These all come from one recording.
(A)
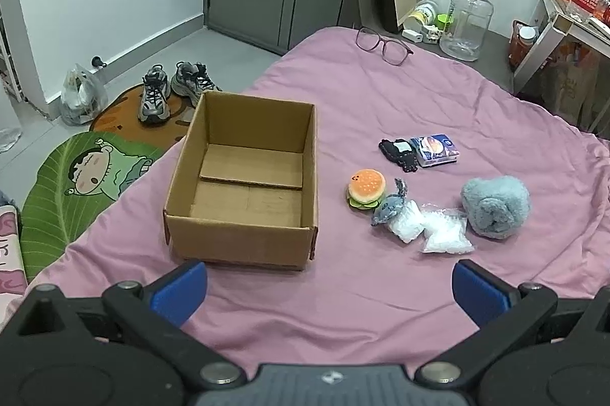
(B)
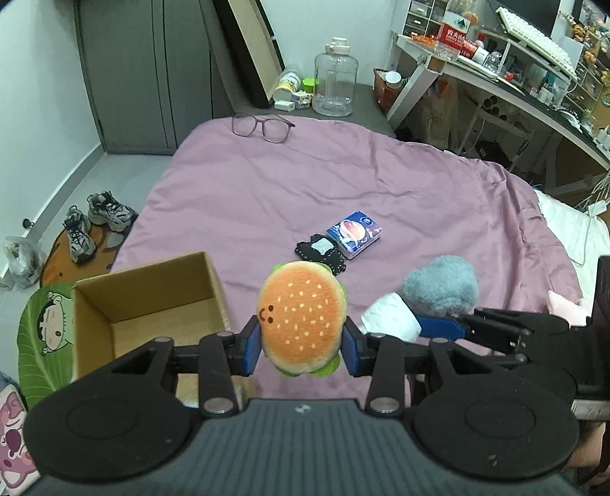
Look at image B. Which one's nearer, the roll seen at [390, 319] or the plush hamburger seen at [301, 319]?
plush hamburger

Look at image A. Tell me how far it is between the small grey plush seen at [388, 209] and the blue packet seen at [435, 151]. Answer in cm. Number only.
18.1

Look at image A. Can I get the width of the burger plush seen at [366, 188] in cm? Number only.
4.8

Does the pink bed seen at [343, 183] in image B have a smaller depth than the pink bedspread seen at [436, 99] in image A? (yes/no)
yes

